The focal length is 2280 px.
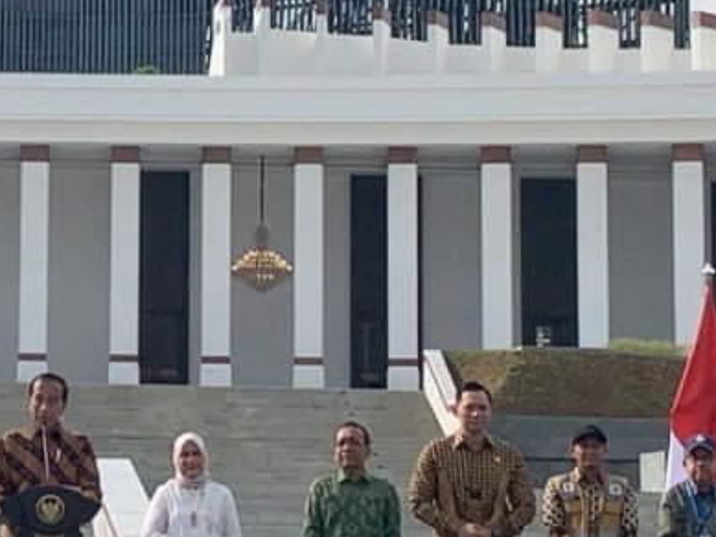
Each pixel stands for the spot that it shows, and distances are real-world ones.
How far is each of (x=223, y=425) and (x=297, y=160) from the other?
238 inches

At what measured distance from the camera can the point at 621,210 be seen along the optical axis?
1412 inches

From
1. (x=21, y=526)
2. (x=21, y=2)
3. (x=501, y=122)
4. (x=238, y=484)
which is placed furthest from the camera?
(x=21, y=2)

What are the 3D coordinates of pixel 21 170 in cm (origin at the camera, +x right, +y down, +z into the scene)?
(-508, -148, 3409)

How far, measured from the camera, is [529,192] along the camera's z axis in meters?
36.0

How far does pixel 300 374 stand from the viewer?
32.9 m

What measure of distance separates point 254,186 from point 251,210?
0.39m

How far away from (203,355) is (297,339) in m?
1.39

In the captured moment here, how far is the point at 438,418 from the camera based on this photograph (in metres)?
29.5

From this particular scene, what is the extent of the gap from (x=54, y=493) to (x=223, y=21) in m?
27.8

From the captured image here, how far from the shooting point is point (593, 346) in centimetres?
3199

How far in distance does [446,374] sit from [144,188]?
8.18 metres

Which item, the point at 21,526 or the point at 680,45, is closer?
the point at 21,526

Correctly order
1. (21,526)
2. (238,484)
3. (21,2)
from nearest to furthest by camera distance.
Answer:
(21,526) < (238,484) < (21,2)

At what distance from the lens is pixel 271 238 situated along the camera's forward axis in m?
35.2

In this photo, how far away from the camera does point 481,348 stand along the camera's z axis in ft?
110

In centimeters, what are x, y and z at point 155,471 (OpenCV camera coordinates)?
(-239, 240, 2683)

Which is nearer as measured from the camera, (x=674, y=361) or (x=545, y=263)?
(x=674, y=361)

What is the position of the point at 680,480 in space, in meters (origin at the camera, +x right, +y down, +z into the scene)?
(1.76, 1.16, 12.62)

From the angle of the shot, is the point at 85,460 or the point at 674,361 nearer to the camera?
the point at 85,460

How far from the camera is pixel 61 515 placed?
1076 centimetres

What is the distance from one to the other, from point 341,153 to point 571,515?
22.4m

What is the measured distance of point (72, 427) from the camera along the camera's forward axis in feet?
91.2
